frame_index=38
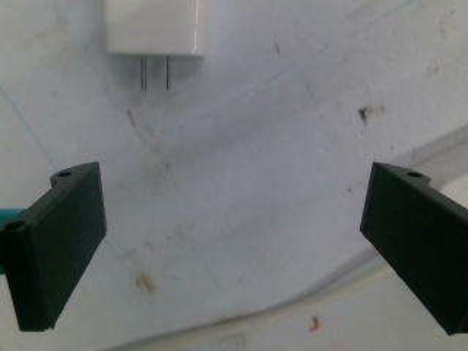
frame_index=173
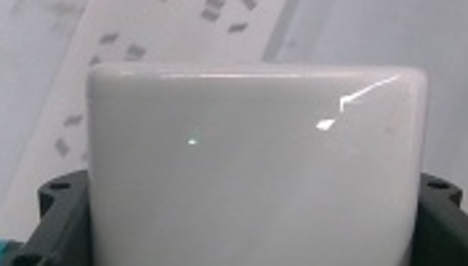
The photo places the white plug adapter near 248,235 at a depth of 8.9 cm.
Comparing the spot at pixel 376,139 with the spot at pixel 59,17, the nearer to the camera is the spot at pixel 376,139.
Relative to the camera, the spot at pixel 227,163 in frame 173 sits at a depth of 8.9 cm.
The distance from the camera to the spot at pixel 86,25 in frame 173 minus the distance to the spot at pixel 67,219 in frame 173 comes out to 18.9 cm.
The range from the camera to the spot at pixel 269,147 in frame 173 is 8.9 cm.
